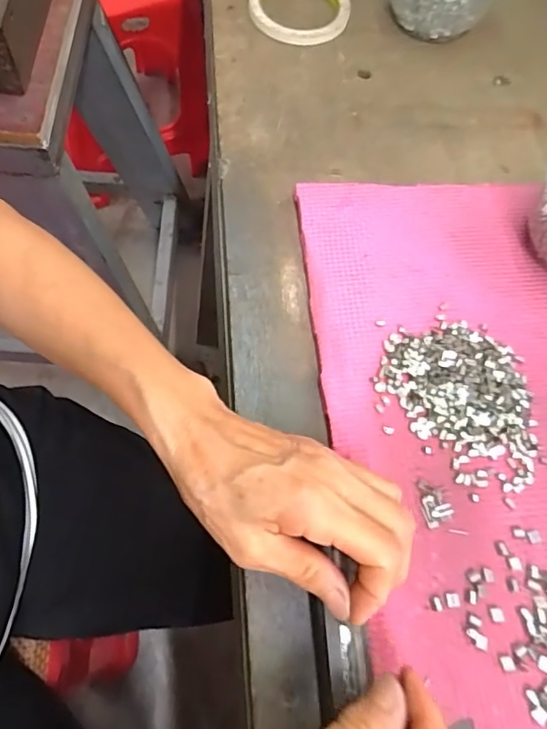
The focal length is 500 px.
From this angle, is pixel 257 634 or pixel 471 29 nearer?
pixel 257 634

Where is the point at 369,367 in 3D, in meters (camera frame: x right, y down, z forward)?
(0.061, -0.001, 0.357)

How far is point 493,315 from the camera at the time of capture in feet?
1.266

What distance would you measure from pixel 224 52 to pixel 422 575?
436 millimetres

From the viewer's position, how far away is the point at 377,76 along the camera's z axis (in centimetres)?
45.5

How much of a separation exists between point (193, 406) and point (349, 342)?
13.2cm

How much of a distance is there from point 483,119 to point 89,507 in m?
0.492

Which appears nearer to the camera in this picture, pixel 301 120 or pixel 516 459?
pixel 516 459

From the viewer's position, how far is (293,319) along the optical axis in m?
0.374

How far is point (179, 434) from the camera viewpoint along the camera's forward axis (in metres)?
0.273

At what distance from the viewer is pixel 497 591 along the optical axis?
329 mm

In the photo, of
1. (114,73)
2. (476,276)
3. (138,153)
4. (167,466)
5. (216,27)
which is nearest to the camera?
(167,466)

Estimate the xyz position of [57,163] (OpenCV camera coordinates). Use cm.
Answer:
(-22.5, -21.0, 47.2)

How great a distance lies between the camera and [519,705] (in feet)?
1.036

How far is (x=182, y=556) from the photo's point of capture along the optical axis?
18.15 inches

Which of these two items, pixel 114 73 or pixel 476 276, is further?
pixel 114 73

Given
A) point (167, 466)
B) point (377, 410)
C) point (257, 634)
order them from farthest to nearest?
point (377, 410) > point (257, 634) > point (167, 466)

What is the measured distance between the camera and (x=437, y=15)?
18.58 inches

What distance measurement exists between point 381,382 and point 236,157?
0.707 feet

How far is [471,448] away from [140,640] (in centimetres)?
78.0

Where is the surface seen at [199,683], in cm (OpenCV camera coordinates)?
(-13.4, 51.6, 90.9)

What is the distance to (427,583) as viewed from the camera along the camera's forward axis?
0.325m

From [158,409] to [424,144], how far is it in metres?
0.330
